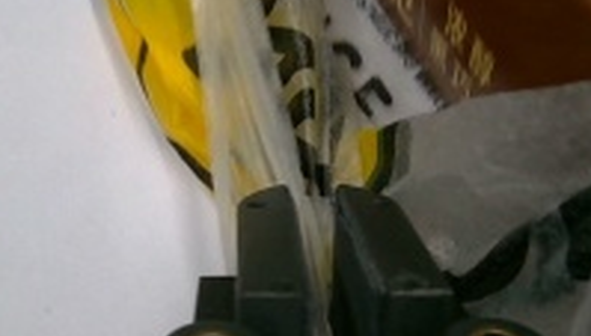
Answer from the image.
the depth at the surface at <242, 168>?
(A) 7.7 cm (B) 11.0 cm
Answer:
B
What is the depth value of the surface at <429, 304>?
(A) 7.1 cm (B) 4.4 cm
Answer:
A
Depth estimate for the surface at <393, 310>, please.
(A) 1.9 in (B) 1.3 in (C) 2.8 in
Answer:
C
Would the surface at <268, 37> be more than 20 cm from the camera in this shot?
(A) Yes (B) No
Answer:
B
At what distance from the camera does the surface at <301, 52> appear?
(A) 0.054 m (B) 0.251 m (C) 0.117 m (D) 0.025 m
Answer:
C
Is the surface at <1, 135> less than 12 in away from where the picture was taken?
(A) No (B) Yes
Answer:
B
